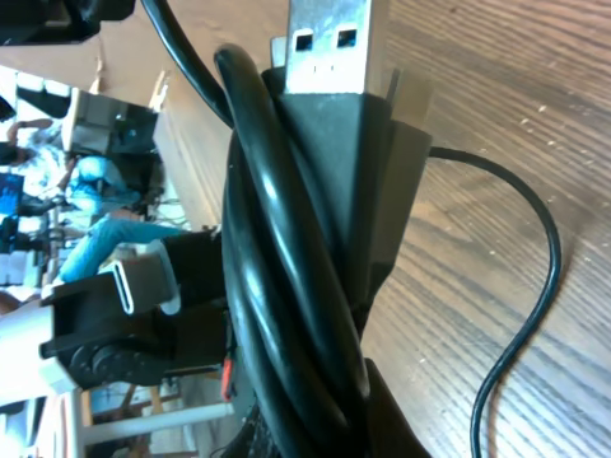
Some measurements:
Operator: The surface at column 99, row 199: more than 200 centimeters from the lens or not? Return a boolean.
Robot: true
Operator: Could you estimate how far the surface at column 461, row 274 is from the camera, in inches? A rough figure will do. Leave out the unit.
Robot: 9
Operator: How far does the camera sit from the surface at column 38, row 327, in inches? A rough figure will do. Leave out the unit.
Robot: 13
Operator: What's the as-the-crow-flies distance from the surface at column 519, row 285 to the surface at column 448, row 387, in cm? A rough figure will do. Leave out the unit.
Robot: 8
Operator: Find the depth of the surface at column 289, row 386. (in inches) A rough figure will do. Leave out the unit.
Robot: 3
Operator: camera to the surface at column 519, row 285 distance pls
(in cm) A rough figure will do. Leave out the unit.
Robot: 21
